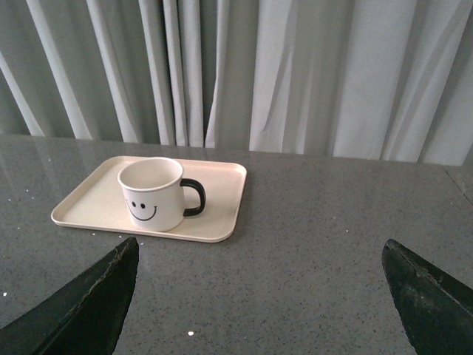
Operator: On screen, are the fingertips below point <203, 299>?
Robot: Nope
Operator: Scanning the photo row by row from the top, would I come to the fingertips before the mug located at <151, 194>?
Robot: Nope
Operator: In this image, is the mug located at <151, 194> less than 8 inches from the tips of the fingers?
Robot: Nope
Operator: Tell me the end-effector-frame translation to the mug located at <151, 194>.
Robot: 4.9 inches left / 5.8 inches down / 10.3 inches forward
